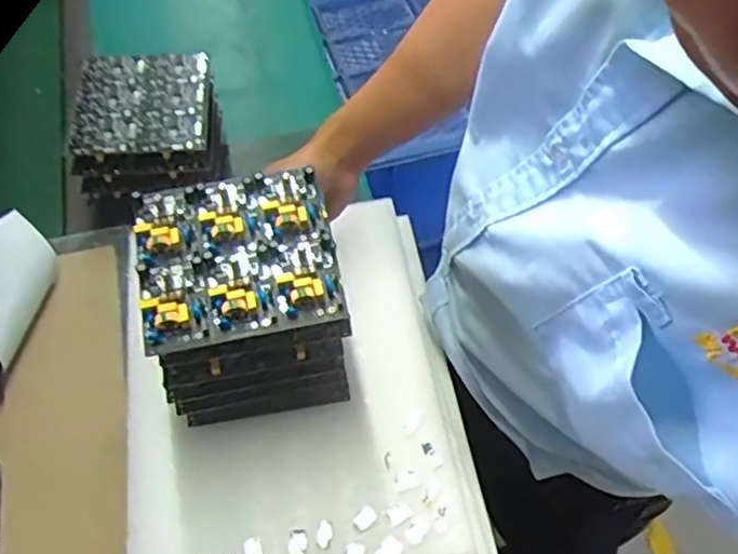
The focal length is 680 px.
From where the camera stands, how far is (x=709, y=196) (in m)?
0.24

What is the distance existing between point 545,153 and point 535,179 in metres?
0.02

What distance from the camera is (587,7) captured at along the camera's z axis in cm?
28.3

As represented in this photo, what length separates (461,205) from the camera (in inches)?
18.02

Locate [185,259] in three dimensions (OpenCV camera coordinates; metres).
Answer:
(-0.133, -0.012, 0.491)

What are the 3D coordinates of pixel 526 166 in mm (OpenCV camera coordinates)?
(88, -62, 382)

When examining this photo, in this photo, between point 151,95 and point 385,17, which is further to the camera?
point 385,17

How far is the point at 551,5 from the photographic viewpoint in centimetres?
30.7

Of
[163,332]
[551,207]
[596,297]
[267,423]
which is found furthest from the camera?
[267,423]

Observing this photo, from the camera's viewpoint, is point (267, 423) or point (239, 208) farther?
point (267, 423)

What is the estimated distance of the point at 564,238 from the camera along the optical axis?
32.7 centimetres

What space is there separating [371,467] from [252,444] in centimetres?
10.1

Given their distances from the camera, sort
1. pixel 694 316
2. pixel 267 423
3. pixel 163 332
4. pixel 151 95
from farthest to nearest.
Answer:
pixel 151 95 → pixel 267 423 → pixel 163 332 → pixel 694 316

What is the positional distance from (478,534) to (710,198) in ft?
1.23

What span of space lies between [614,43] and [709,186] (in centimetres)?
7.4

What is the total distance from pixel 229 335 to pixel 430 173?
1.152 ft

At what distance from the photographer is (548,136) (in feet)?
1.15

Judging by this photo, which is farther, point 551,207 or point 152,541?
point 152,541

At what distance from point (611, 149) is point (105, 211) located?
0.55 m

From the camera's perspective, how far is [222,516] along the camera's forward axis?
53.1 centimetres

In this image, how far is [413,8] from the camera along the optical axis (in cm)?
130.8

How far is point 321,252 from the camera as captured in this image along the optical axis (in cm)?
49.9

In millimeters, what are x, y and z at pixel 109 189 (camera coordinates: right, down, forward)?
(-258, -87, 677)
